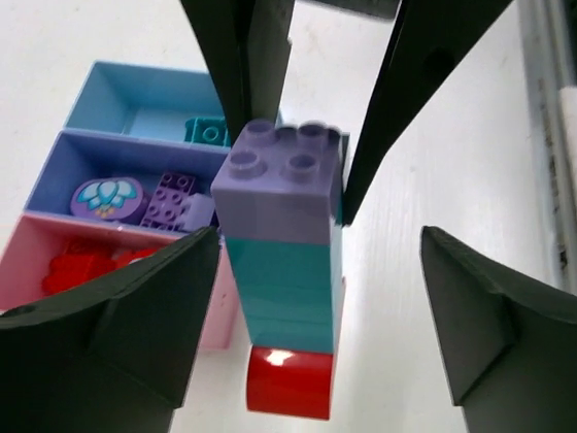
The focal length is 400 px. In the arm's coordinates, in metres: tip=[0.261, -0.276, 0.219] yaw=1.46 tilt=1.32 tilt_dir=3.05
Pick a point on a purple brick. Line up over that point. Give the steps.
Purple brick: pixel (275, 190)
Where the gripper would land: (316, 235)
Error right in the image ≈ -0.005 m
Error up in the image ≈ -0.004 m
Image right, in the arm's axes = (cos(yaw), sin(yaw)) = (cos(1.46), sin(1.46)) = (0.111, 0.994)
Image up, in the arm's axes = (-sin(yaw), cos(yaw)) = (-0.994, 0.111)
Move = error right * image right + error up * image up = -0.005 * (0.111, 0.994) + (-0.004) * (-0.994, 0.111) = (0.003, -0.005) m
Target = tip + move = (0.261, -0.276) + (0.003, -0.005) = (0.264, -0.281) m
Distance to move = sqrt(0.003^2 + (-0.005)^2) = 0.006 m
Lined up already (within 0.02 m)? 0.006 < 0.02, so yes
